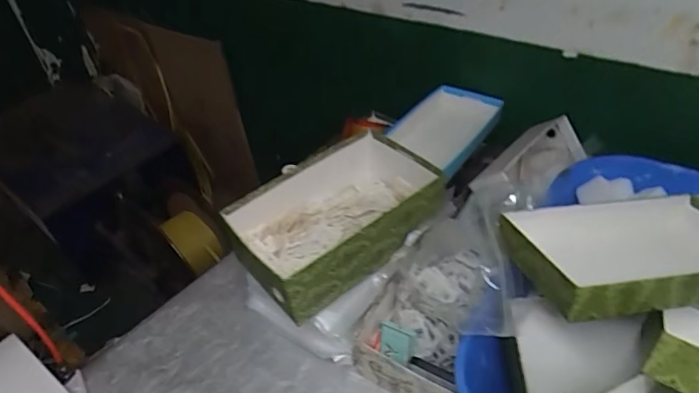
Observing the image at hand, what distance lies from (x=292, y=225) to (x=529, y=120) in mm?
564

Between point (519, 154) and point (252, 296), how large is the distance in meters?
0.534

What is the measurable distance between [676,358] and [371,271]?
0.383m

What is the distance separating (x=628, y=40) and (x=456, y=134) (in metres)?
0.336

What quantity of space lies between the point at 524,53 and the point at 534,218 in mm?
415

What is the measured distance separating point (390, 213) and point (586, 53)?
0.483m

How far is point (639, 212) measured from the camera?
2.296 ft

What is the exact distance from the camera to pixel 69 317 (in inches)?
73.97

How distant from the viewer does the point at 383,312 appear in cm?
80.6

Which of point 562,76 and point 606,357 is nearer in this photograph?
point 606,357

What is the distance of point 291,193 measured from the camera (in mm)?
847

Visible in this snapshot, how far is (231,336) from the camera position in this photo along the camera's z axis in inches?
33.71

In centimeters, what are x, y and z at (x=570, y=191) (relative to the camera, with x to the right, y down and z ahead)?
(38.4, -0.7, 85.7)

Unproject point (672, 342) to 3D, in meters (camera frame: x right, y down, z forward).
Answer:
(0.327, 0.149, 0.496)

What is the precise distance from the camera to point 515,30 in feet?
3.589

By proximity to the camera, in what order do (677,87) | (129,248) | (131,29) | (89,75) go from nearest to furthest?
(677,87) → (129,248) → (131,29) → (89,75)

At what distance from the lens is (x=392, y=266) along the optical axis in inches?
29.67

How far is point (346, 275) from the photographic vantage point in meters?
0.689

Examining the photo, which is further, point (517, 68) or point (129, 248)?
point (129, 248)

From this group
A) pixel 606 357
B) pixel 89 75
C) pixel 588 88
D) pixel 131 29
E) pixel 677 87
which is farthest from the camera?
pixel 89 75

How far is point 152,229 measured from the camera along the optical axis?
156.5 cm

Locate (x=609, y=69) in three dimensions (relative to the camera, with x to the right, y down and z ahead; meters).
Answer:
(0.455, -0.221, 0.879)

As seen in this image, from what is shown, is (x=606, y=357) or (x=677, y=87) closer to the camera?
(x=606, y=357)
